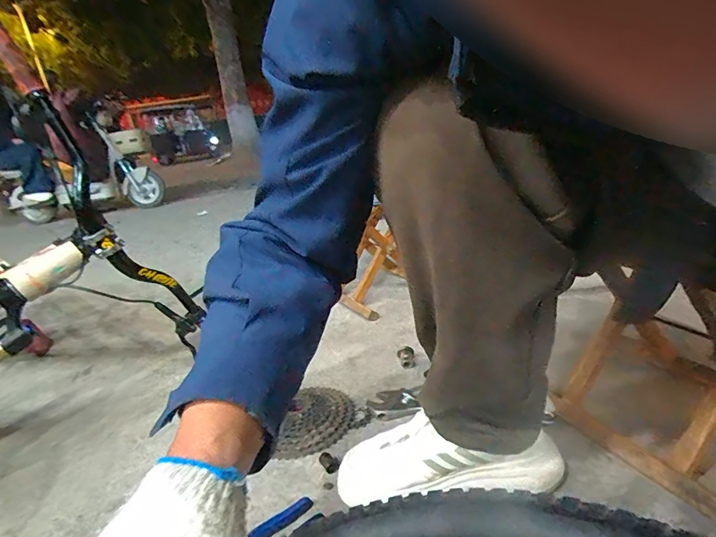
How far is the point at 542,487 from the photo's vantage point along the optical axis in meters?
0.507

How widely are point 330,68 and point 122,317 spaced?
1257 millimetres

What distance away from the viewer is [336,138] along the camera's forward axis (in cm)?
27.8

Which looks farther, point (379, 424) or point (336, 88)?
point (379, 424)

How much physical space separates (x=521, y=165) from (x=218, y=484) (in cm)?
24.4

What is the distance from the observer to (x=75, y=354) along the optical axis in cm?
106.0

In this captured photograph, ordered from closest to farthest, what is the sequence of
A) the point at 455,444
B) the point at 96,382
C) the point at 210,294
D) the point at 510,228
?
the point at 510,228 → the point at 210,294 → the point at 455,444 → the point at 96,382

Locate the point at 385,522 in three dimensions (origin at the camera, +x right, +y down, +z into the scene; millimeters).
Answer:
(27, 246, 414)

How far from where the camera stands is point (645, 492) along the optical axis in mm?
510

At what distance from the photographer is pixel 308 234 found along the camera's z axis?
321mm

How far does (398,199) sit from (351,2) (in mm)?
121

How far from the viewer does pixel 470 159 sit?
0.838ft

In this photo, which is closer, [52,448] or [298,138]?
[298,138]

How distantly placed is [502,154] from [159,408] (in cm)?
83.0

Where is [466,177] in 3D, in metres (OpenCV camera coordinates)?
(0.066, -0.056, 0.262)

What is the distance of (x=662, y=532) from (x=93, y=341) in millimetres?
1227

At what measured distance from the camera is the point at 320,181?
29.4 cm

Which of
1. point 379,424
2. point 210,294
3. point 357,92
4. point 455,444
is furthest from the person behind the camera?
point 379,424

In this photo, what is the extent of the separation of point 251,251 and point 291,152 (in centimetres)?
8.3

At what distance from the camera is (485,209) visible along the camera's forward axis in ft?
0.895

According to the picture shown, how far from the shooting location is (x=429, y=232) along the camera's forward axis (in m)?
0.291

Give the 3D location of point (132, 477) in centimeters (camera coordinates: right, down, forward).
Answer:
(-34.4, 32.0, 65.3)
